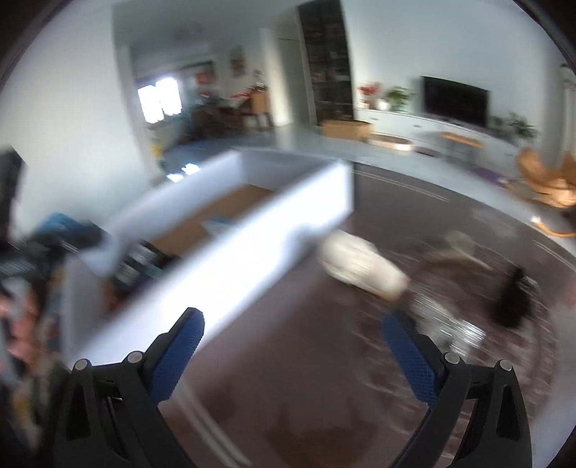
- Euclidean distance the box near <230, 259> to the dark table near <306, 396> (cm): 16.1
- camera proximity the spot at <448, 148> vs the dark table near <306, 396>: dark table near <306, 396>
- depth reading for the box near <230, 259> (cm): 23.5
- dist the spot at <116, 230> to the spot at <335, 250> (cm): 43.0
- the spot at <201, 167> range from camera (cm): 46.1
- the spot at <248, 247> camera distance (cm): 25.1
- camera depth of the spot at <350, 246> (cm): 24.9
